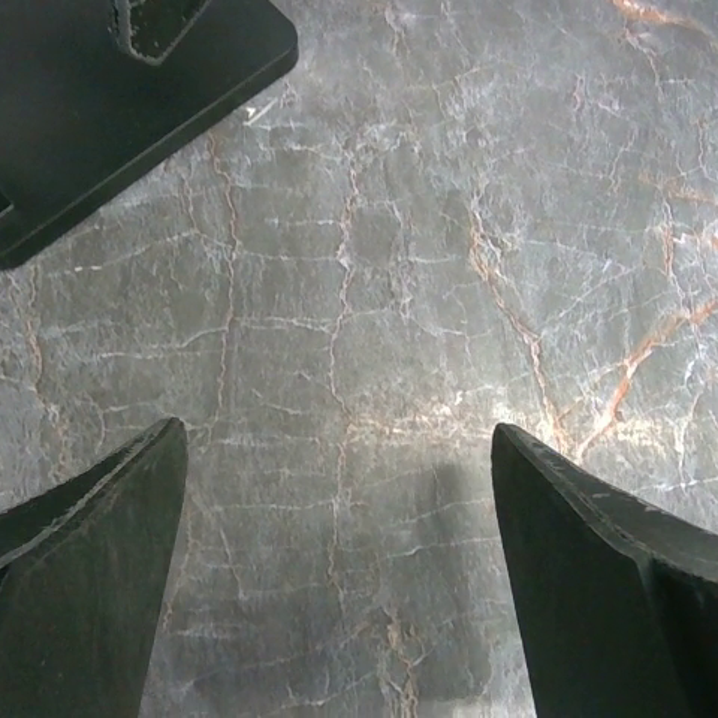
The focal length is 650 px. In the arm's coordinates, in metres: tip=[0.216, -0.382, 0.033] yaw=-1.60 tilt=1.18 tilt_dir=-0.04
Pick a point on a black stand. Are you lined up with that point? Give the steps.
Black stand: pixel (21, 118)
Going straight down, the gripper lands at: (341, 456)
Error right in the image: about -0.091 m
Error up in the image: about 0.094 m
Image right, in the arm's axes = (cos(yaw), sin(yaw)) = (cos(-1.60), sin(-1.60)) = (-0.029, -1.000)
Image up, in the arm's axes = (-sin(yaw), cos(yaw)) = (1.000, -0.029)
Move = error right * image right + error up * image up = -0.091 * (-0.029, -1.000) + 0.094 * (1.000, -0.029) = (0.097, 0.088) m
New position = tip + move = (0.216, -0.382) + (0.097, 0.088) = (0.313, -0.294) m
Length of the move = sqrt(0.097^2 + 0.088^2) = 0.131 m
Lined up (within 0.02 m)? 0.131 >= 0.02, so no
